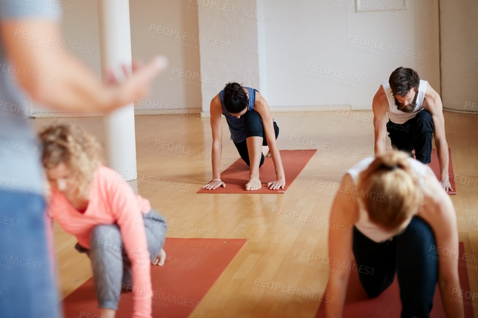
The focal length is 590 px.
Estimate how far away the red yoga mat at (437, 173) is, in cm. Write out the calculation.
Opposite edges: (449, 148), (455, 194)
True size ≈ 36.3 cm
Size in the image = sqrt((455 - 449)^2 + (194 - 148)^2) = 46 px
Depth = focal length * true size / size in the image = 590 * 36.3 / 46 = 465.6 cm
